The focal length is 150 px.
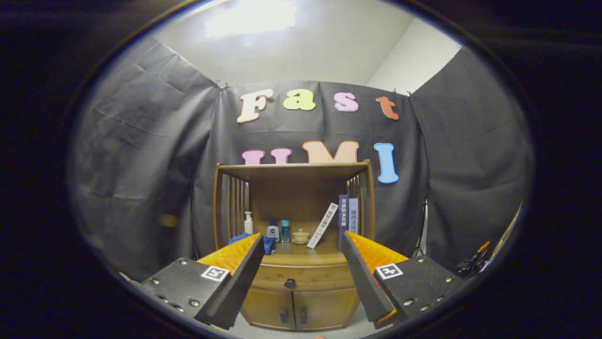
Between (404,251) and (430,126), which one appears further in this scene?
(430,126)

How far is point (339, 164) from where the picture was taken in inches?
19.82

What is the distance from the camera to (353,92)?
3.613 feet

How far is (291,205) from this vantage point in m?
0.814

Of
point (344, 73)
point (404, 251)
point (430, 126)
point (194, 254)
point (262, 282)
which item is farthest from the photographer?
point (344, 73)

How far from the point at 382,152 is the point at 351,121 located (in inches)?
12.89

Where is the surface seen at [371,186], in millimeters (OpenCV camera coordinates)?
(224, 39, 484)

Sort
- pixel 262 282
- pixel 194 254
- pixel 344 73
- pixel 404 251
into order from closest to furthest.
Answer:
1. pixel 262 282
2. pixel 194 254
3. pixel 404 251
4. pixel 344 73

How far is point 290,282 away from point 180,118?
1.119 metres

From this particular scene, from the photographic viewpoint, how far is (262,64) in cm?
153.9

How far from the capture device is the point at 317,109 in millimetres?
1020

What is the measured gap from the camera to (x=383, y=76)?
160.0cm

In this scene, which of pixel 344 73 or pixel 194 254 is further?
pixel 344 73

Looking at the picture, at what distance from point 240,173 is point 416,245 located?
1.339 meters

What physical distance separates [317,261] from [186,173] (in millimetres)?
862

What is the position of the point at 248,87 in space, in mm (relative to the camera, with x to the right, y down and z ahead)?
(-500, -905, 1086)

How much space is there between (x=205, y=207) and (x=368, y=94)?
1.593 meters

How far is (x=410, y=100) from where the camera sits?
111.8cm

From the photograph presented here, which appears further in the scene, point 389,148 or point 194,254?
point 389,148

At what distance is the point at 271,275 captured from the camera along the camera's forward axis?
48.4 centimetres

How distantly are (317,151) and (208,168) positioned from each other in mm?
692

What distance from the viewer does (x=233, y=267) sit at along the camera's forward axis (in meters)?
0.078

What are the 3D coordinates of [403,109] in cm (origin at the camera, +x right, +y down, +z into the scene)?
(91.4, -69.9, 107.5)
